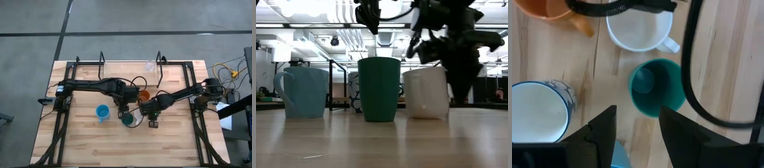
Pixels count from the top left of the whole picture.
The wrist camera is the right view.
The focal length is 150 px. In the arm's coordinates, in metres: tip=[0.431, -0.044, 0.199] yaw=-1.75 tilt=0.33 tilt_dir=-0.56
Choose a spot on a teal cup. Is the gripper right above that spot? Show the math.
Teal cup: at (655, 93)
Spot straight below the gripper: (618, 91)
Error right in the image ≈ 0.065 m
Error up in the image ≈ -0.002 m
Image right, in the arm's axes = (cos(yaw), sin(yaw)) = (cos(-1.75), sin(-1.75)) = (-0.178, -0.984)
Image up, in the arm's axes = (-sin(yaw), cos(yaw)) = (0.984, -0.178)
Move = error right × image right + error up × image up = 0.065 × (-0.178, -0.984) + (-0.002) × (0.984, -0.178) = (-0.014, -0.064) m
New position = tip + move = (0.431, -0.044) + (-0.014, -0.064) = (0.417, -0.108) m
Length of the move = √((-0.014)² + (-0.064)²) = 0.066 m
Lined up (within 0.02 m)? 0.066 ≥ 0.02, so no
